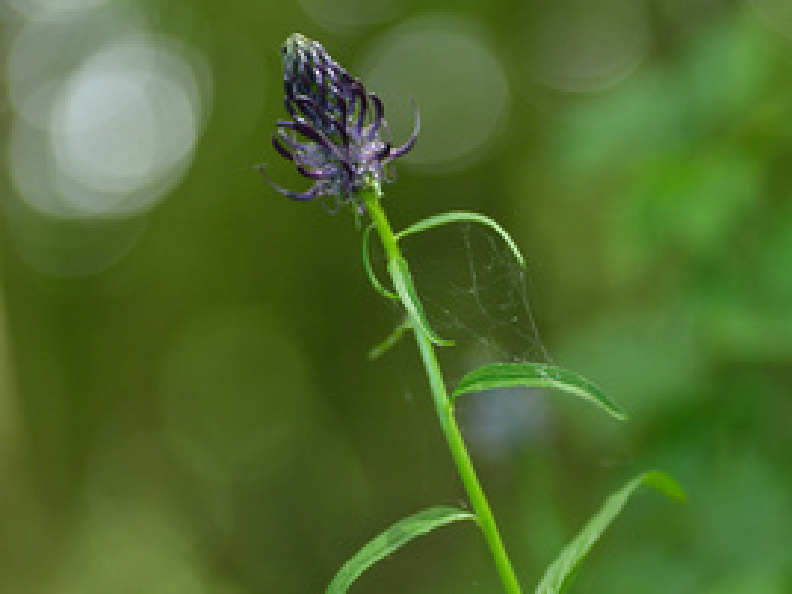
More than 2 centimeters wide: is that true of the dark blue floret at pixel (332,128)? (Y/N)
Y
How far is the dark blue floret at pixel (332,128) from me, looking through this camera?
Roughly 0.375 meters
